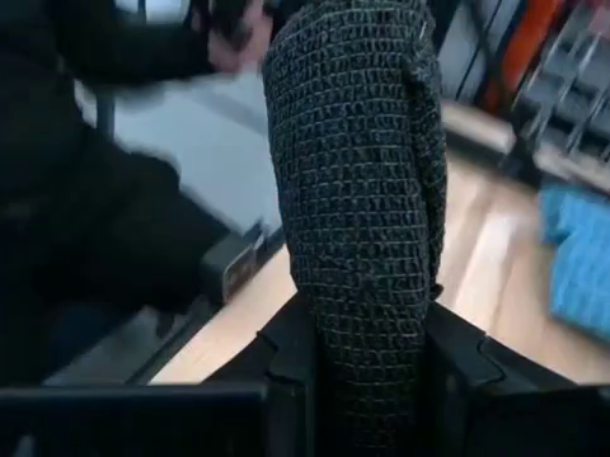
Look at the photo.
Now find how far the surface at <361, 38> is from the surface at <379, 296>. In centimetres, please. 5.3 centimetres.
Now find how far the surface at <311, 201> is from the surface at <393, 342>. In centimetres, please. 3.4 centimetres.
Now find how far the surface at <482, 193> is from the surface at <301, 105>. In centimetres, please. 57.0 centimetres.
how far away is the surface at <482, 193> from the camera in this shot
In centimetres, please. 59.6 centimetres.
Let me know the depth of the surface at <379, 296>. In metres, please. 0.083 metres.
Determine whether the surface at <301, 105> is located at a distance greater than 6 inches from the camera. Nope.
